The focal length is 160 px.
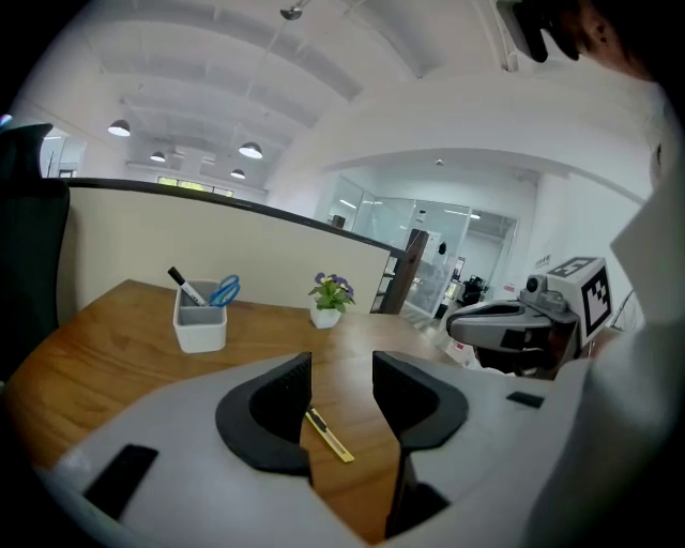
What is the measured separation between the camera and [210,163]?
3841mm

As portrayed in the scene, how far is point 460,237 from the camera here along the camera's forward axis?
2763mm

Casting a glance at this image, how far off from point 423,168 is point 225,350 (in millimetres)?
4203

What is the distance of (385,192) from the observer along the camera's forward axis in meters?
3.916

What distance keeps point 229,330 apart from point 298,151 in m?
4.761

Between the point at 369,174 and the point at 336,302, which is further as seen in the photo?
the point at 369,174

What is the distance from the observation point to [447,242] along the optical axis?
2951 mm

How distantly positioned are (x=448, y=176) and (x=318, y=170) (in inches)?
108.69

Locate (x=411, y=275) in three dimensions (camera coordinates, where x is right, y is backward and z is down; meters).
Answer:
(0.692, -1.594, 0.019)

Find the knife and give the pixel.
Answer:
(330, 437)

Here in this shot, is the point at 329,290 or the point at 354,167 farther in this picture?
the point at 354,167

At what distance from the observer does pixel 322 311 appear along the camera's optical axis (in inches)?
15.73

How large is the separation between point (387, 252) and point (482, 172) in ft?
10.639

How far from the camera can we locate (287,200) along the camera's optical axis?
13.543 ft

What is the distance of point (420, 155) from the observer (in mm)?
1528

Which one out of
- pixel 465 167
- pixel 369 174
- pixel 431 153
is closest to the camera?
pixel 431 153

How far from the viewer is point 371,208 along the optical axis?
4.299 metres

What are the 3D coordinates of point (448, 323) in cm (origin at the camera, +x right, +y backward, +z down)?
(11.0, -14.9, 5.3)
